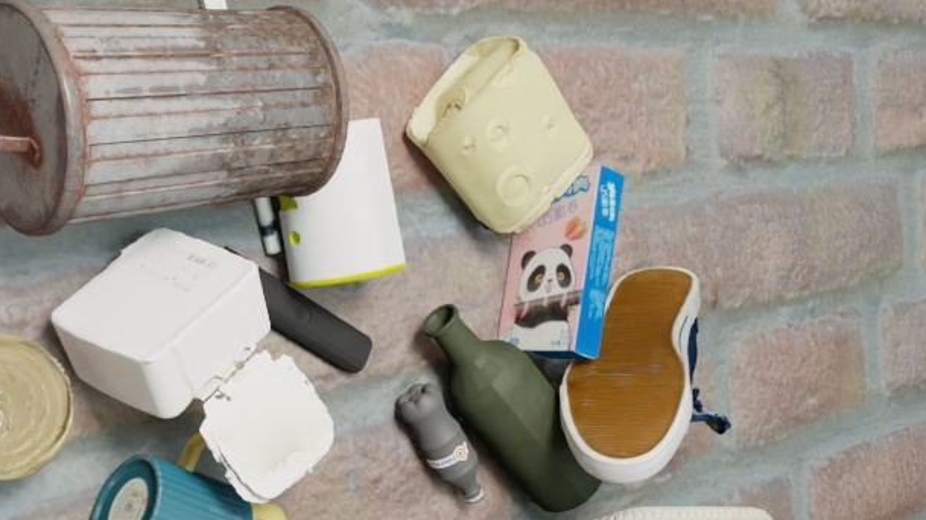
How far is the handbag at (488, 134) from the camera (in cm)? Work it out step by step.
Edges: (447, 67), (559, 197)
Physical size ≈ 13.3 cm
Size in pixels = √((559 - 447)² + (197 - 67)²) = 172 px
Focal length ≈ 1400 px
Distance from the camera = focal length · physical size / size in pixels = 1400 · 13.3 / 172 = 108.3 cm
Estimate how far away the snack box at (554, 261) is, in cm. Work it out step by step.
Edges: (592, 163), (561, 357)
Physical size ≈ 15.9 cm
Size in pixels = √((592 - 561)² + (357 - 163)²) = 196 px
Distance from the camera = focal length · physical size / size in pixels = 1400 · 15.9 / 196 = 113.6 cm
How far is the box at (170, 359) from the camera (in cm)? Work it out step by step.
Edges: (90, 279), (328, 453)
Physical size ≈ 18.4 cm
Size in pixels = √((328 - 90)² + (453 - 279)²) = 295 px
Distance from the camera = focal length · physical size / size in pixels = 1400 · 18.4 / 295 = 87.3 cm
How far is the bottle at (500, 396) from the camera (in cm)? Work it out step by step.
Edges: (436, 308), (583, 504)
Physical size ≈ 19.5 cm
Size in pixels = √((583 - 436)² + (504 - 308)²) = 245 px
Distance from the camera = focal length · physical size / size in pixels = 1400 · 19.5 / 245 = 111.4 cm
